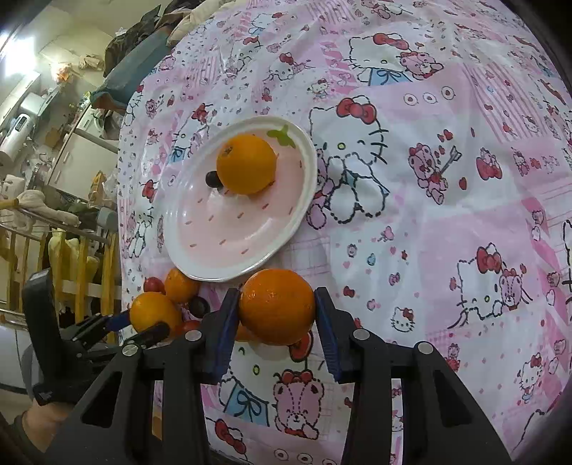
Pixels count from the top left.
Between the spot at pixel (133,102) and the spot at pixel (254,150), which is nearer the lens?
Answer:
the spot at pixel (254,150)
camera to the spot at pixel (181,202) distance pls
Answer:
approx. 10.5 in
I'd like the distance from the camera to the spot at pixel (340,378).
Answer:
approx. 2.4 in
What's the z-distance of the spot at pixel (345,280) from the camera?
Answer:
approx. 6.0 in
Find the distance between the spot at pixel (112,201) and the camera.
Answer:
approx. 62.2 in
I'm wondering how far the spot at pixel (133,102) is from the spot at pixel (381,313).
Answer:
approx. 24.3 in
Depth estimate for the spot at pixel (381,313), please.
Answer:
approx. 5.2 in
